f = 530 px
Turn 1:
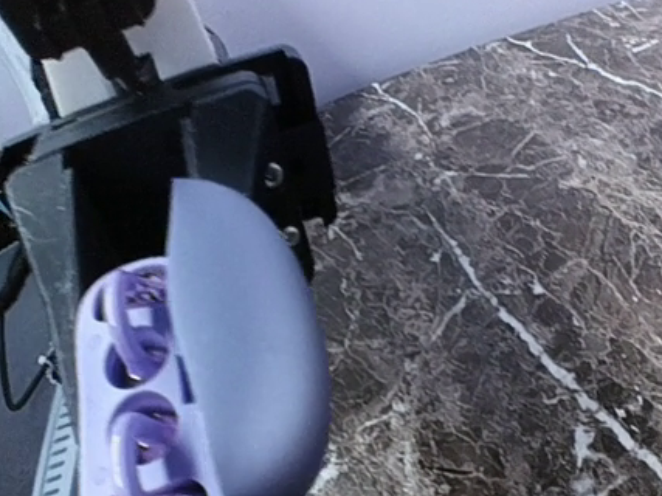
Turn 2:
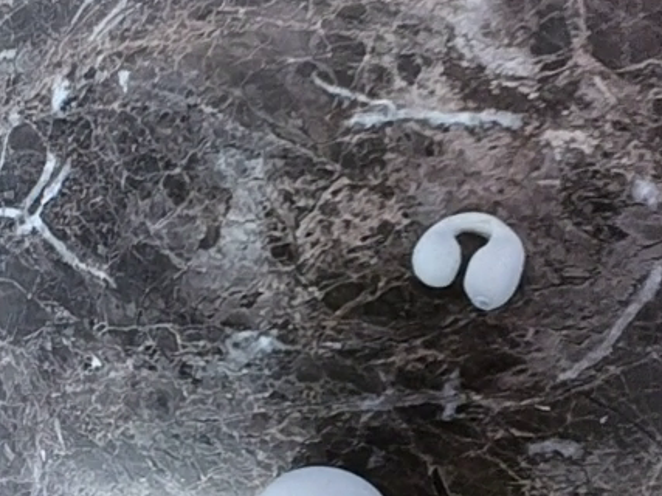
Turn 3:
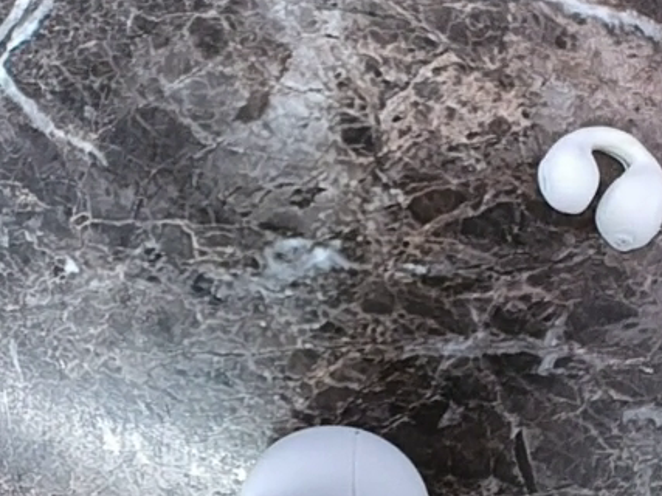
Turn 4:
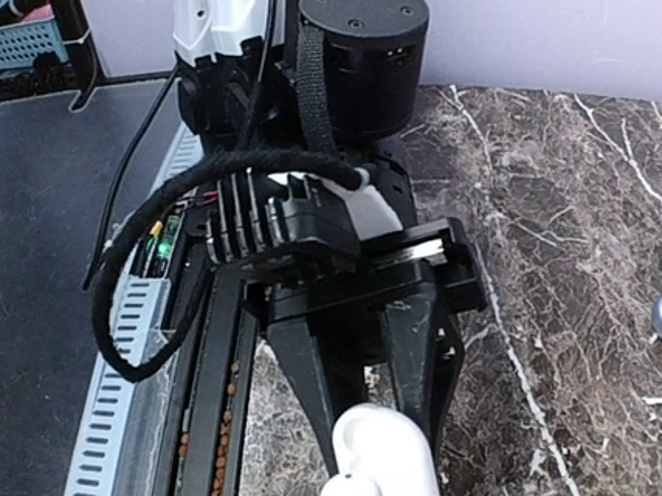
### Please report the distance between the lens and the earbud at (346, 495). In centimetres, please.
9.2 centimeters

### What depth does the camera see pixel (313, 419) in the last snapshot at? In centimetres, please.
19.7 centimeters

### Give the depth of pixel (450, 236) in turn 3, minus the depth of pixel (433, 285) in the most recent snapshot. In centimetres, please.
-9.1 centimeters

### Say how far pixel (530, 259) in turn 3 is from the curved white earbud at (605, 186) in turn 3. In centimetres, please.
2.2 centimeters

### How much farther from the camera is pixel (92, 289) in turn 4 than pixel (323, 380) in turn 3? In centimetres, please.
32.5 centimeters

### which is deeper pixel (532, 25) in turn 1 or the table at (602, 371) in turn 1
Pixel (532, 25) in turn 1

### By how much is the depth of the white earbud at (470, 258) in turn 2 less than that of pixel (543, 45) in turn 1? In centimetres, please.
36.8 centimeters

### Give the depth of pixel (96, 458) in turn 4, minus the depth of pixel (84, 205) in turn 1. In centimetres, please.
20.9 centimeters

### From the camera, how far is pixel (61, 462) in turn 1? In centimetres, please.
30.7 centimeters

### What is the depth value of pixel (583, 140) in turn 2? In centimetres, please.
13.1 centimeters

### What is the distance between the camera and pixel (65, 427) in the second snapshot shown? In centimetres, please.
15.9 centimeters

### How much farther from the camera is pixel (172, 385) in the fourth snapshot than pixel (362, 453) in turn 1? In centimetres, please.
13.1 centimeters

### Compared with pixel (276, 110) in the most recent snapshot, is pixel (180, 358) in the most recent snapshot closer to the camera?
No

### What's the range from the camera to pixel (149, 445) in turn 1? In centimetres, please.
7.5 centimeters

